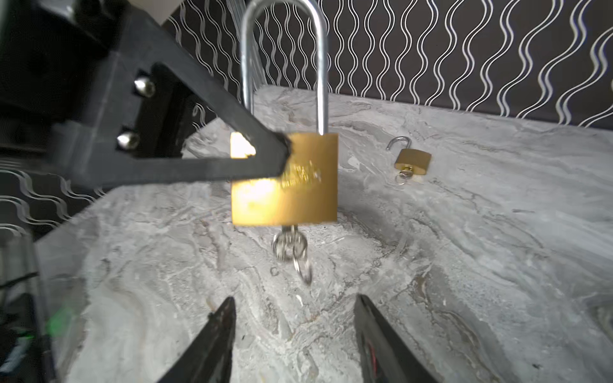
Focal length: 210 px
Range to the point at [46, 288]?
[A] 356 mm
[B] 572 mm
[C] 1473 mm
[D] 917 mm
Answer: A
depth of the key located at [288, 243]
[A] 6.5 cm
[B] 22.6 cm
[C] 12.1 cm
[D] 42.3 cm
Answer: C
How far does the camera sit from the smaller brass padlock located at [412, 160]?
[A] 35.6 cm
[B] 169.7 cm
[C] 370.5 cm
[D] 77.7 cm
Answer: A
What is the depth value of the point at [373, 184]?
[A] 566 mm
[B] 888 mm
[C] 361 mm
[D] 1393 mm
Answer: C
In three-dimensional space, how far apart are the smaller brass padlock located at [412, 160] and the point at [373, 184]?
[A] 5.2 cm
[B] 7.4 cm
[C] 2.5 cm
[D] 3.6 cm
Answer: B
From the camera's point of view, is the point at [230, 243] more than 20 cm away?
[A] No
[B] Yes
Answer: B
